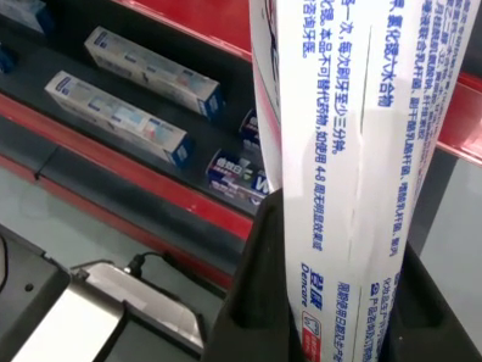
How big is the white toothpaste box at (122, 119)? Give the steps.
Actual size ≈ 24.3 cm
Edge pixels: (49, 83), (190, 153)
Size in the image = sqrt((190 - 49)^2 + (153 - 83)^2) = 157 px
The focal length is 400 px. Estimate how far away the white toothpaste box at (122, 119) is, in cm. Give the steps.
Distance = focal length * actual size / size in the image = 400 * 24.3 / 157 = 61.9 cm
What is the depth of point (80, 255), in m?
1.22
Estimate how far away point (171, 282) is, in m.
1.18
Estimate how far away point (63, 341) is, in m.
0.25
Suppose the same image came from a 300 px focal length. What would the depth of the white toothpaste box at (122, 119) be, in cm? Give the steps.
Distance = focal length * actual size / size in the image = 300 * 24.3 / 157 = 46.4 cm
